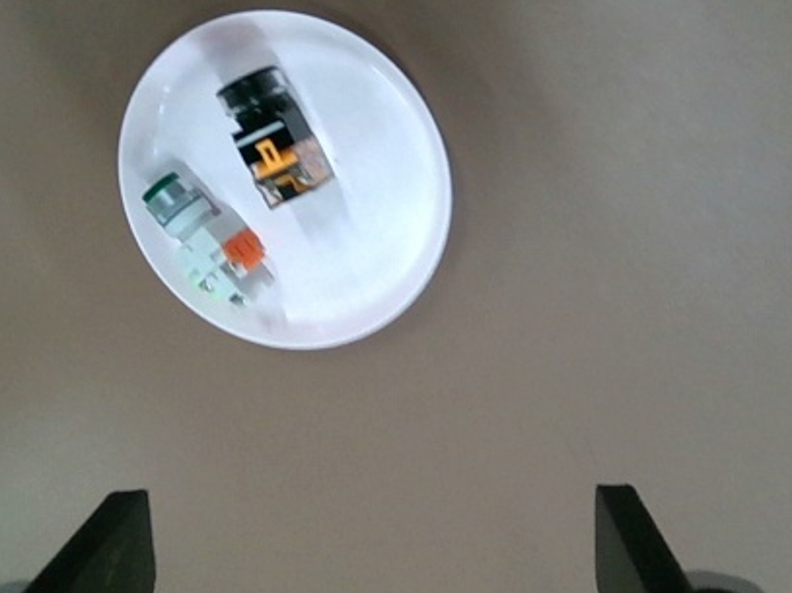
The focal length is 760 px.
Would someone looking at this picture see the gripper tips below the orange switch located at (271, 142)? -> Yes
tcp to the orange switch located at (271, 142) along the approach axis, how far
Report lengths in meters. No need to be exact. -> 0.21 meters
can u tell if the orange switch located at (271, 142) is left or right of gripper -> Left
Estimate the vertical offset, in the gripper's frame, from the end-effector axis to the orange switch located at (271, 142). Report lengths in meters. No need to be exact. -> 0.08 meters up
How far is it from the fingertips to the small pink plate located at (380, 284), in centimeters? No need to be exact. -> 25 centimeters
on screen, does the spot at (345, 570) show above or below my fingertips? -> Below
